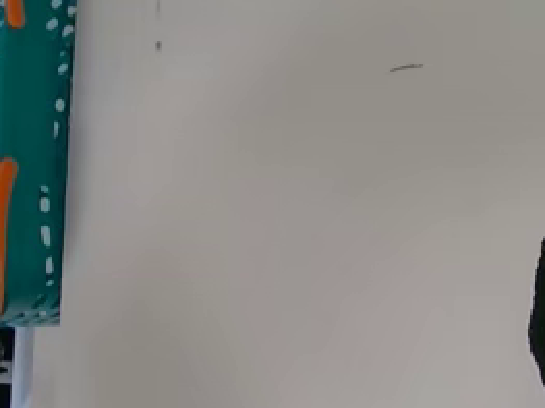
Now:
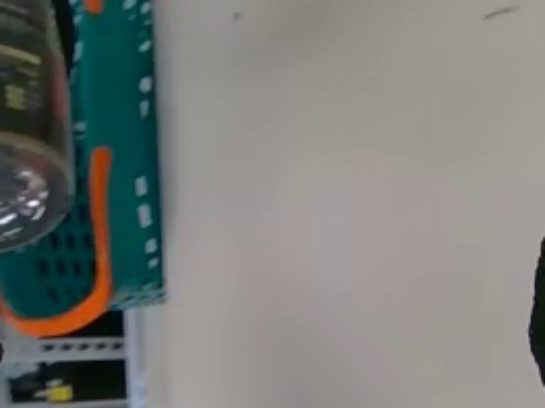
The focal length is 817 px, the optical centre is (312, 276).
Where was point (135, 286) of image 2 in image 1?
[29, 305]
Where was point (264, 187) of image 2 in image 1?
[169, 213]
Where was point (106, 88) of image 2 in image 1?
[19, 103]
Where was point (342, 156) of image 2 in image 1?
[248, 189]
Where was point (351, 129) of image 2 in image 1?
[258, 164]
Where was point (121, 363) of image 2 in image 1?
[7, 388]
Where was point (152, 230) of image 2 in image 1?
[53, 249]
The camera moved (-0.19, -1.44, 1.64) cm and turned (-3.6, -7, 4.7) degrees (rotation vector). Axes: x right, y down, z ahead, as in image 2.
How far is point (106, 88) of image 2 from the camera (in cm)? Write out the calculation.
In image 1: (19, 103)
Lens distortion: small
With the camera's turn undone = (19, 103) rotated by (3.6, 7, -4.7) degrees = (109, 76)
Shift in y = 76 − 88 = -12 px
Pixels from centre = 76 − 276 = -200 px
Depth = (focal length × move down − pixels from centre × move ahead) / shift = (817 × (-1.44) − (-200) × 1.64) / (-12) = (-1176.48 − (-328)) / (-12) = -848.48 / (-12) = 70.7 cm
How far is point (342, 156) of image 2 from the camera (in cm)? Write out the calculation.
In image 1: (248, 189)
Lens distortion: small
With the camera's turn undone = (248, 189) rotated by (3.6, 7, -4.7) degrees = (339, 138)
Shift in y = 138 − 156 = -18 px
Pixels from centre = 138 − 276 = -138 px
Depth = (focal length × move down − pixels from centre × move ahead) / shift = (817 × (-1.44) − (-138) × 1.64) / (-18) = (-1176.48 − (-226.32)) / (-18) = -950.16 / (-18) = 52.8 cm
